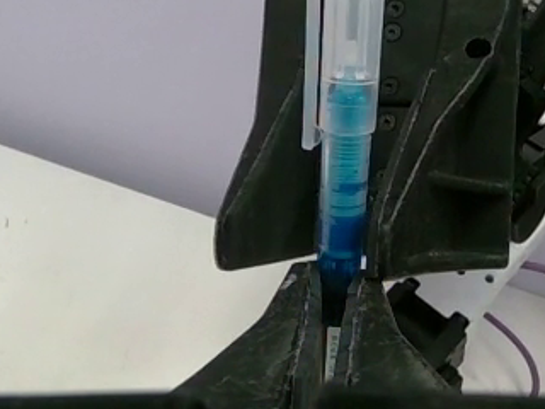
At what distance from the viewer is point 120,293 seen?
0.644m

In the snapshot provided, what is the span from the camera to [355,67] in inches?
4.98

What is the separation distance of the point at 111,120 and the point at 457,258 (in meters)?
0.669

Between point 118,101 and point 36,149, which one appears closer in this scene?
point 118,101

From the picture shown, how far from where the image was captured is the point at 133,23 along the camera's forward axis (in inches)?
28.92

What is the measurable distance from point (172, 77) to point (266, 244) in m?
0.612

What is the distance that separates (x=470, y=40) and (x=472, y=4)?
0.53 inches

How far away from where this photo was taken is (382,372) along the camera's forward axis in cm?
8.7

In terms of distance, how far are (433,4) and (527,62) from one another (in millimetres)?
87

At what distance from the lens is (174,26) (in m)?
0.726

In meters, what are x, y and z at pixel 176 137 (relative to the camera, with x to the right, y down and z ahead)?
(-0.107, -0.077, 0.790)

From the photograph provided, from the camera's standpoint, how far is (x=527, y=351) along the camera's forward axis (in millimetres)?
690

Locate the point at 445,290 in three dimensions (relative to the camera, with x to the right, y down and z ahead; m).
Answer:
(0.127, 0.063, 0.480)

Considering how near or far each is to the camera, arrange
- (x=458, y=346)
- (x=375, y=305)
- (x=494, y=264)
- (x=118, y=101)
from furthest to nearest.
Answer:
(x=118, y=101)
(x=458, y=346)
(x=494, y=264)
(x=375, y=305)

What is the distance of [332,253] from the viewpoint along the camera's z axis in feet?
0.447

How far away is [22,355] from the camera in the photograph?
1.836 ft

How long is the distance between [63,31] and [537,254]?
0.592m

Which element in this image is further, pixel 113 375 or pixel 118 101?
pixel 118 101

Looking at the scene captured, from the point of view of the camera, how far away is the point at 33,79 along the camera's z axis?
0.797 meters

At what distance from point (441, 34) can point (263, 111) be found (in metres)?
0.062

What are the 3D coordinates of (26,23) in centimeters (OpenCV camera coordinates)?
(-26.2, -19.6, 76.4)

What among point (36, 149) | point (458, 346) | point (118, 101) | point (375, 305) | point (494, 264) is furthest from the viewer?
point (36, 149)

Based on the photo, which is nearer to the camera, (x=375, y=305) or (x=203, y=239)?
(x=375, y=305)
